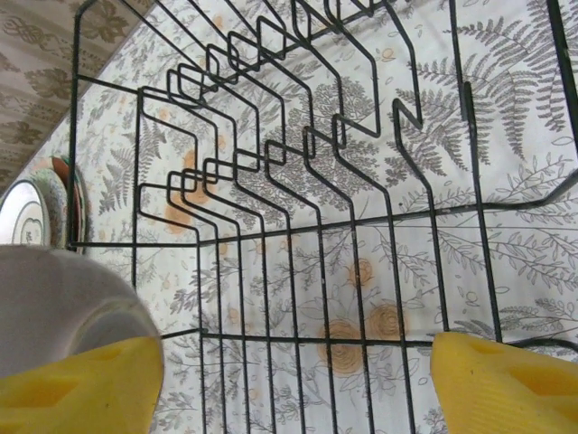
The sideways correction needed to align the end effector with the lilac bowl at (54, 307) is 7.9 cm left.
